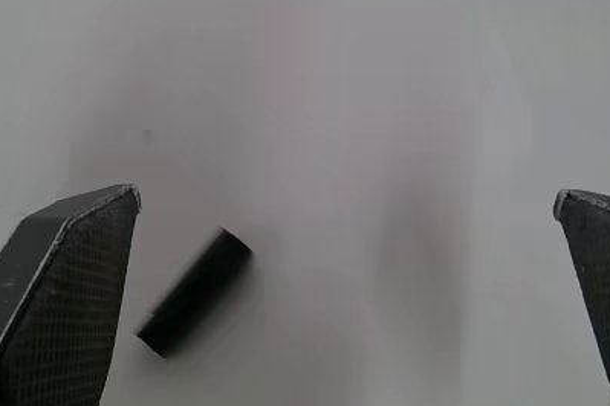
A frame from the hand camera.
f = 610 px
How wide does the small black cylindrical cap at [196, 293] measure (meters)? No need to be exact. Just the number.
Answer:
0.01
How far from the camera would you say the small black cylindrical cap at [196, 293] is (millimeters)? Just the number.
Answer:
142
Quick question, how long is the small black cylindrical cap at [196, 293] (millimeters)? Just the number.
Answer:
33
